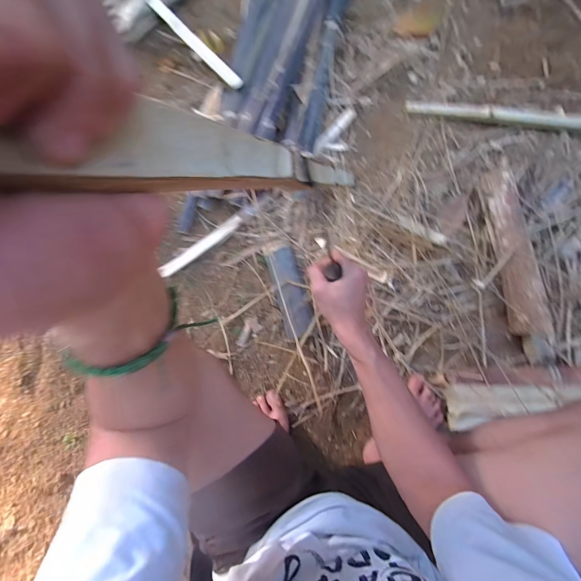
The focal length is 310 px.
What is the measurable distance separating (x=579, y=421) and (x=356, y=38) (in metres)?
1.051

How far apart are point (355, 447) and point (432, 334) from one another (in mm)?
315

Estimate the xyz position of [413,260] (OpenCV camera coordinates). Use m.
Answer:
(0.291, -0.071, 0.720)

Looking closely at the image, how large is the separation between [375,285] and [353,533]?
47.8 centimetres

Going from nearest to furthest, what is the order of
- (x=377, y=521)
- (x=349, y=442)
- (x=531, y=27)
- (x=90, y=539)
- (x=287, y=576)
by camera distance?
(x=90, y=539), (x=287, y=576), (x=377, y=521), (x=349, y=442), (x=531, y=27)

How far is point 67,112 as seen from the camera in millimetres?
76

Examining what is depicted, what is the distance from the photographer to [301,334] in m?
0.716

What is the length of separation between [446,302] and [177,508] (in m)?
0.680

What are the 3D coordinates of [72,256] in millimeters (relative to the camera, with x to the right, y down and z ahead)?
(-54, -8, 75)

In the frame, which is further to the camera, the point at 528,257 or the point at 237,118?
the point at 237,118

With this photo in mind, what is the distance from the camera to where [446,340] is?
2.376 ft

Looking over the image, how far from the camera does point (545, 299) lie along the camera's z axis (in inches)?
27.43

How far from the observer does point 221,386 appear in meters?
0.399

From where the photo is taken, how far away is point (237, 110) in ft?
2.760

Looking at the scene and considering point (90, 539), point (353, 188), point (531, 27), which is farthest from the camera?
point (531, 27)

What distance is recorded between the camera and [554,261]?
2.374ft

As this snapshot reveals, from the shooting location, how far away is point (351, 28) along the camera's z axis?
35.56 inches

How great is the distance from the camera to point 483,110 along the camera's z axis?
0.807 meters

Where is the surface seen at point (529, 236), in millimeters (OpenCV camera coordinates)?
(561, -128, 719)

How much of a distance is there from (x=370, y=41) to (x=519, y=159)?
21.26 inches

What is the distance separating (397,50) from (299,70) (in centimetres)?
28.6

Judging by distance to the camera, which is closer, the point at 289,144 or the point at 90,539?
the point at 90,539
